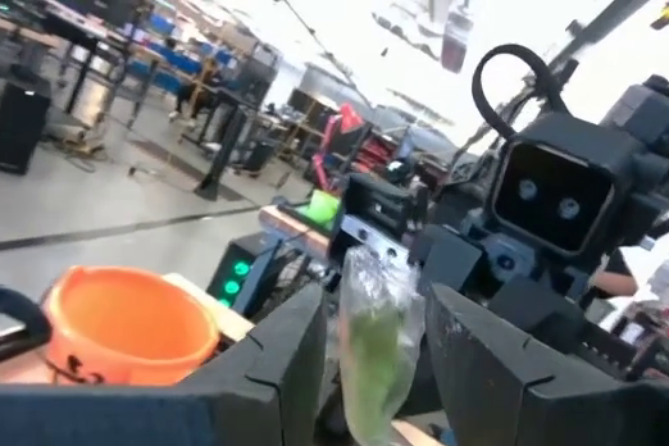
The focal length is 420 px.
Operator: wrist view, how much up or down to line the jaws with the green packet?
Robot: down: 10 mm
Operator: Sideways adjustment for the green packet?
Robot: left: 2 mm
